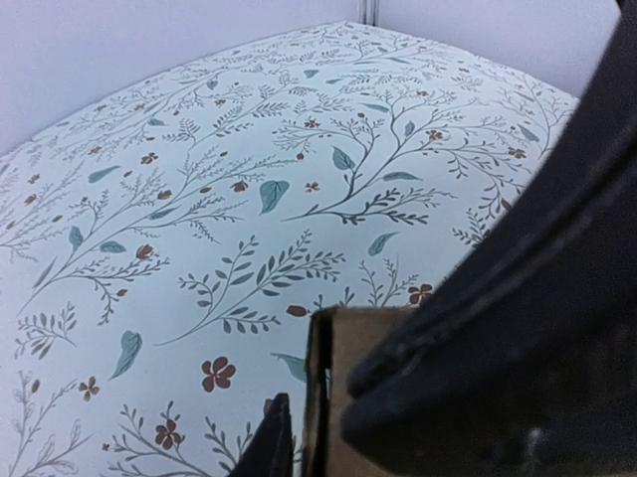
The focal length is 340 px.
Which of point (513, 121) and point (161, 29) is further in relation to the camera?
point (161, 29)

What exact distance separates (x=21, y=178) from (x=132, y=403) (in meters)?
0.299

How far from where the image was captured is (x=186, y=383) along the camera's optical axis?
13.4 centimetres

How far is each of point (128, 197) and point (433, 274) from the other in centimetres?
21.4

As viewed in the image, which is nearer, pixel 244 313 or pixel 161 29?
pixel 244 313

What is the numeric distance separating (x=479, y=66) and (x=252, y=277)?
0.447 metres

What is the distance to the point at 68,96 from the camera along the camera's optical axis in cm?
34.8

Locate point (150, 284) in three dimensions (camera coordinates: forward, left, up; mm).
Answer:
(172, 91, -28)

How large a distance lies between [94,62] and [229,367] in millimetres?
440

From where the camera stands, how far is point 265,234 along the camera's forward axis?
0.195m

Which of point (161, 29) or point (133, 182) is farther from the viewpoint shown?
point (161, 29)

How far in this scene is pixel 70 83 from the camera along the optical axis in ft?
1.117

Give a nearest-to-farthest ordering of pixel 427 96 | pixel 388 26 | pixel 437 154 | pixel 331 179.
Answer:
pixel 331 179 < pixel 437 154 < pixel 427 96 < pixel 388 26

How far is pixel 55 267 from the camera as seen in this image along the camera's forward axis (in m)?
0.181

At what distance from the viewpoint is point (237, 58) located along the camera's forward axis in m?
0.436

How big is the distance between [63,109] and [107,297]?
35.5 centimetres

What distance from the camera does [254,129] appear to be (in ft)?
0.923

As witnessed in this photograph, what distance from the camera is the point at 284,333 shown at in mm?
152

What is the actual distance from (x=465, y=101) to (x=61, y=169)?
16.47 inches

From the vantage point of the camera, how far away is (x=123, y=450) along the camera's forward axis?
11.0 centimetres

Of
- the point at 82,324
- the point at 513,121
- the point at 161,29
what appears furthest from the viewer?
the point at 161,29

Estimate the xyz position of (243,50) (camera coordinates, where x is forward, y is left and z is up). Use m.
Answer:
(0.465, 0.111, 0.284)

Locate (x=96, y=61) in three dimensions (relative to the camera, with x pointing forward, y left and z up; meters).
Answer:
(0.350, 0.295, 0.232)
